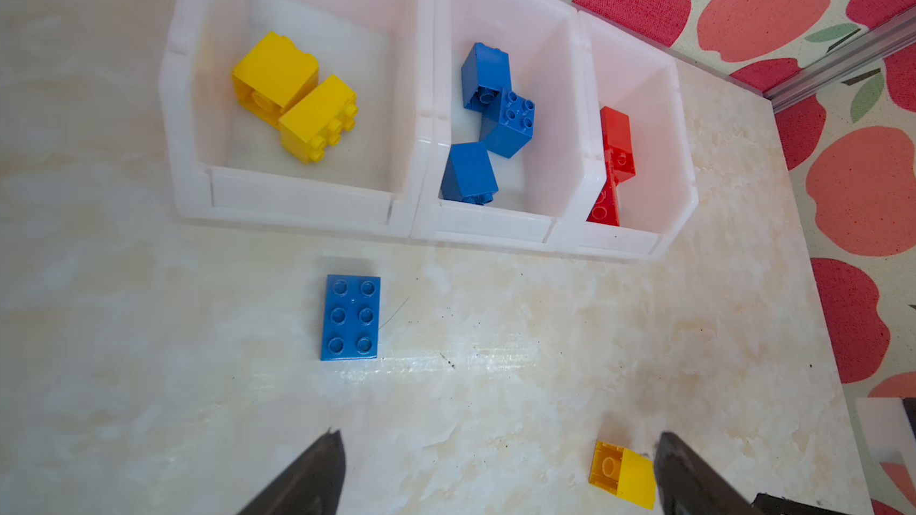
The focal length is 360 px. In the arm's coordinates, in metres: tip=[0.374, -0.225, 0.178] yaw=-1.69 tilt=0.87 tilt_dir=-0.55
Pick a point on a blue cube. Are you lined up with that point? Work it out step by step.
Blue cube: pixel (351, 292)
Going straight down, the gripper lands at: (381, 399)
Gap right in the image ≈ -0.028 m
Gap up in the image ≈ 0.061 m
Image right, in the arm's axes = (cos(yaw), sin(yaw)) = (cos(-1.69), sin(-1.69)) = (-0.119, -0.993)
Image up, in the arm's axes = (-sin(yaw), cos(yaw)) = (0.993, -0.119)
Move = gap right × image right + gap up × image up = -0.028 × (-0.119, -0.993) + 0.061 × (0.993, -0.119) = (0.064, 0.021) m
Goal = tip + move = (0.374, -0.225) + (0.064, 0.021) = (0.438, -0.204) m
Length of the move = √(0.064² + 0.021²) = 0.067 m
Lined up (within 0.02 m)? 0.067 ≥ 0.02, so no
